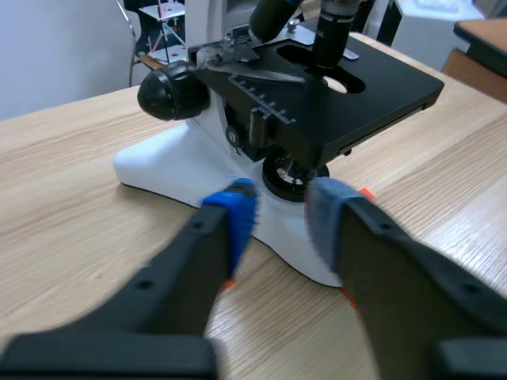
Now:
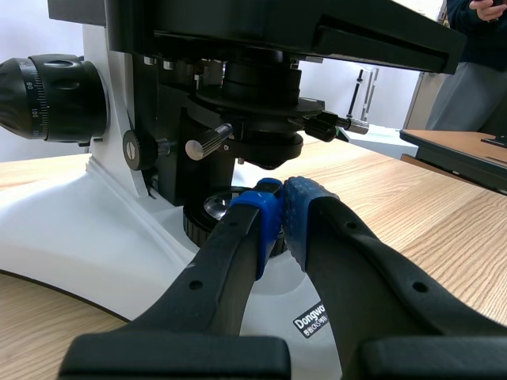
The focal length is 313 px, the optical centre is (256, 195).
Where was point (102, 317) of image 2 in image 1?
hidden
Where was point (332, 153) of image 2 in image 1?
hidden
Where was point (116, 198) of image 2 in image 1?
[215, 151]
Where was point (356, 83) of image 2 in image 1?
out of view
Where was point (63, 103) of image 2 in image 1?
[186, 100]
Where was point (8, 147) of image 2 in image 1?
[64, 44]
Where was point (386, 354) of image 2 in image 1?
on the gripper
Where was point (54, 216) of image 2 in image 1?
[181, 163]
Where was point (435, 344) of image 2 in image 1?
on the gripper
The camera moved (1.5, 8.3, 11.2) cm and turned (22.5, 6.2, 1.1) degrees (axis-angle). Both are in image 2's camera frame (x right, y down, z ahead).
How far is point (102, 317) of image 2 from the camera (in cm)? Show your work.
In image 1: hidden, so can't triangulate
Depth ≈ 19.8 cm
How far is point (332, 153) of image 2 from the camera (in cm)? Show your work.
In image 1: hidden, so can't triangulate
Depth ≈ 64.3 cm
